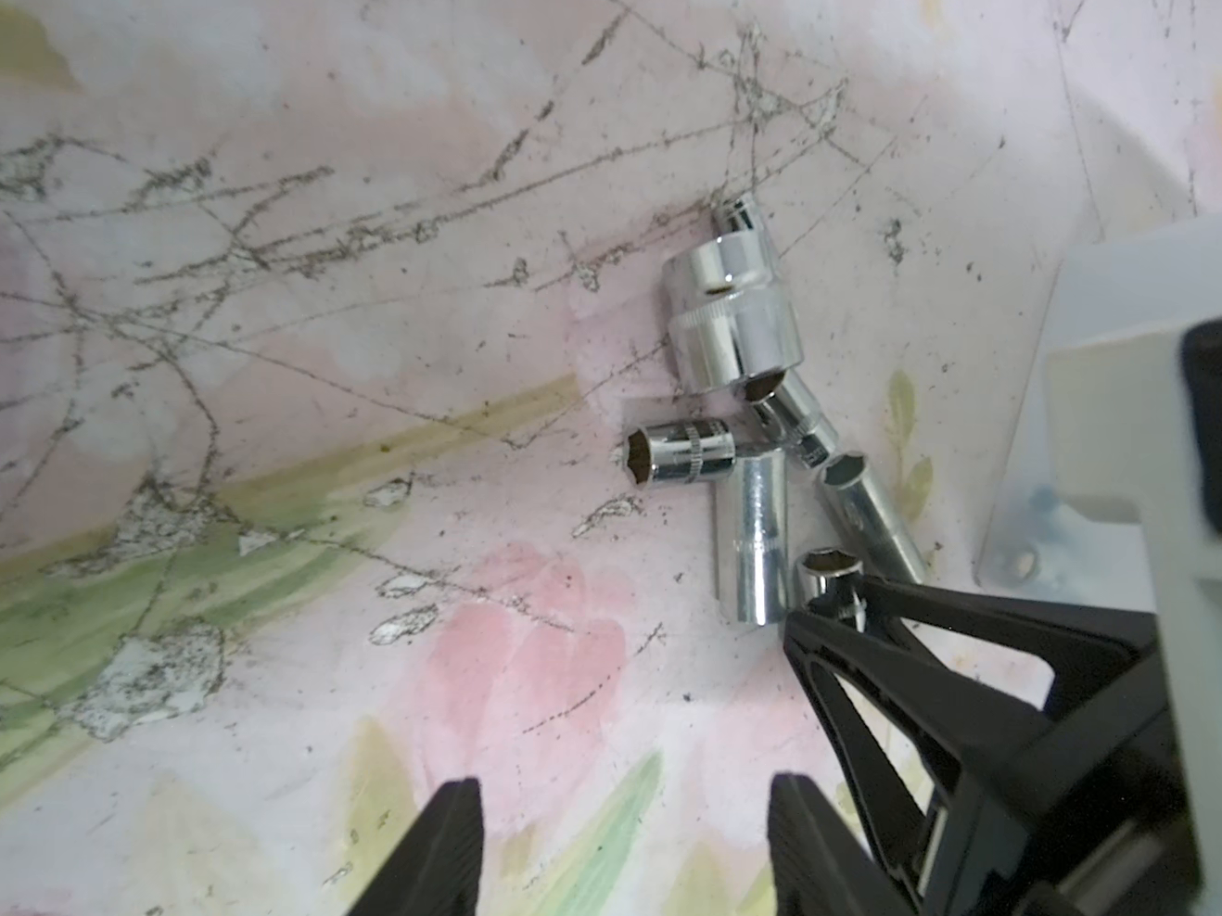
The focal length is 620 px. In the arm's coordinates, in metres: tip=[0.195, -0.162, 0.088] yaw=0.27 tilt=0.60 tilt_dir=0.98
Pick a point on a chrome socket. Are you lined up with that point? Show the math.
Chrome socket: pixel (682, 450)
Where the gripper would land, going straight down: (494, 648)
Gap right in the image ≈ 0.044 m
Gap up in the image ≈ 0.048 m
Image right, in the arm's axes = (cos(yaw), sin(yaw)) = (cos(0.27), sin(0.27)) = (0.964, 0.267)
Image up, in the arm's axes = (-sin(yaw), cos(yaw)) = (-0.267, 0.964)
Move = gap right · image right + gap up · image up = 0.044 · (0.964, 0.267) + 0.048 · (-0.267, 0.964) = (0.030, 0.058) m
Target = tip + move = (0.195, -0.162) + (0.030, 0.058) = (0.225, -0.104) m
Distance to move = √(0.030² + 0.058²) = 0.065 m
Lined up (within 0.02 m)? 0.065 ≥ 0.02, so no
